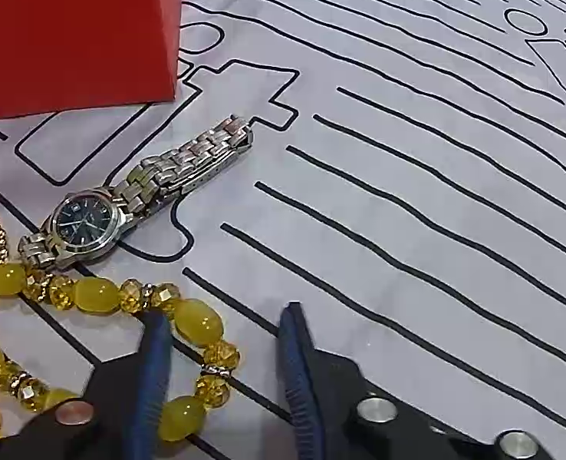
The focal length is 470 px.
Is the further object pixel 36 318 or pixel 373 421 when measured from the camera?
pixel 36 318

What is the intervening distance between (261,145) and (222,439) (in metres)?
0.098

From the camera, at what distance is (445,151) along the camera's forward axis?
166 mm

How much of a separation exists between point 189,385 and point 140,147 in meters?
0.086

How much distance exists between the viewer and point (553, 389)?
0.397 ft

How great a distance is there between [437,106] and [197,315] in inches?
4.84

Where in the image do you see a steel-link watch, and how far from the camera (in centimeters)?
[131,203], 14.3 centimeters

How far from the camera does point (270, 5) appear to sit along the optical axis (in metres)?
0.211

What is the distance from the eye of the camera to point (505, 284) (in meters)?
0.139

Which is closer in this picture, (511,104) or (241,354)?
(241,354)

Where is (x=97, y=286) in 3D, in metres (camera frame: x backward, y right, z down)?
(-0.127, -0.052, 0.017)

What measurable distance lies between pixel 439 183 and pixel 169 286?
9.6 centimetres

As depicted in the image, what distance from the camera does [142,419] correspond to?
0.077 metres

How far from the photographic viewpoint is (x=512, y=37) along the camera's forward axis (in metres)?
0.209

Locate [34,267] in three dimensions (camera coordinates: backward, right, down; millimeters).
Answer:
(-130, -75, 12)

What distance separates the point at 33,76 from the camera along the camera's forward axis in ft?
0.491

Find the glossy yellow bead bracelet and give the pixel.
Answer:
[101,341]

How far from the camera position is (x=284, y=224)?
0.148 m

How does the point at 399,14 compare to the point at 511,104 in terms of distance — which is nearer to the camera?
the point at 511,104
